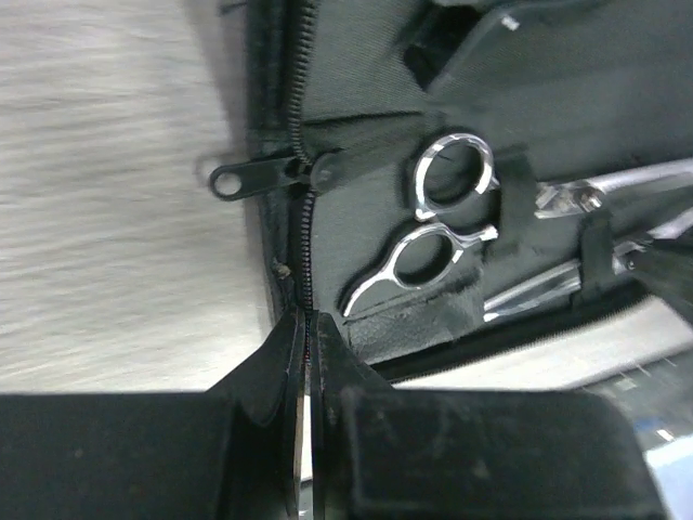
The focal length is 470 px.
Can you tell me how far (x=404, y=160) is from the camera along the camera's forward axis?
15.2cm

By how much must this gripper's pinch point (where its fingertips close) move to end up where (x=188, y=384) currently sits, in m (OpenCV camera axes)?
(-0.043, 0.026, 0.015)

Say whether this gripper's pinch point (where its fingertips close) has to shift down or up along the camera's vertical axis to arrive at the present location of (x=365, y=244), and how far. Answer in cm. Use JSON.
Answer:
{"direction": "up", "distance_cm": 2.4}

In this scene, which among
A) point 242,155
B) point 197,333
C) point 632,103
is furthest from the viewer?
point 632,103

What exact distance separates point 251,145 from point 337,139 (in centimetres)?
2.6

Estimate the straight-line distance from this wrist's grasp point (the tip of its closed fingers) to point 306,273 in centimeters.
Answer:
1.4

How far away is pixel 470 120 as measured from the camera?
0.511 feet

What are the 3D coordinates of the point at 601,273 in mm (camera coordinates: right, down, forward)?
(116, 6, 222)

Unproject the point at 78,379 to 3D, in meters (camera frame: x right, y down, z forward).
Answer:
(-0.087, 0.039, 0.144)

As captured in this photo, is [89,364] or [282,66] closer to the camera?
[282,66]

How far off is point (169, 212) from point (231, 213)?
0.02 metres

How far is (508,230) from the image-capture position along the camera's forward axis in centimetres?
18.4

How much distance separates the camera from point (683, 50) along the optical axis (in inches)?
6.99

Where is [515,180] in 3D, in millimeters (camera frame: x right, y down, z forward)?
(61, -29, 174)

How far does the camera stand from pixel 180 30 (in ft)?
0.35

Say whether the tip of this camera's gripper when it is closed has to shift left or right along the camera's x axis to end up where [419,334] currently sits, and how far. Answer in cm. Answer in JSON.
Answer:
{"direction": "right", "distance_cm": 4.4}

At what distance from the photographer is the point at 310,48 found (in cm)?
12.0

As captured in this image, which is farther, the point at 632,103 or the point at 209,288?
the point at 632,103

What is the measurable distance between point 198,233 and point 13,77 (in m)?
0.06

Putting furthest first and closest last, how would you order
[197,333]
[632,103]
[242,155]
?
[632,103] → [197,333] → [242,155]

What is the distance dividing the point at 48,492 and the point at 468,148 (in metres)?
0.15

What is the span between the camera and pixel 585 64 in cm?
16.2

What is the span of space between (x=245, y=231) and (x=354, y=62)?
58 mm

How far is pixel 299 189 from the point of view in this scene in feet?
0.45

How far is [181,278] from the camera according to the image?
0.14 metres

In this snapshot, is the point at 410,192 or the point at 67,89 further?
the point at 410,192

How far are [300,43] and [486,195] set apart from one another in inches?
3.53
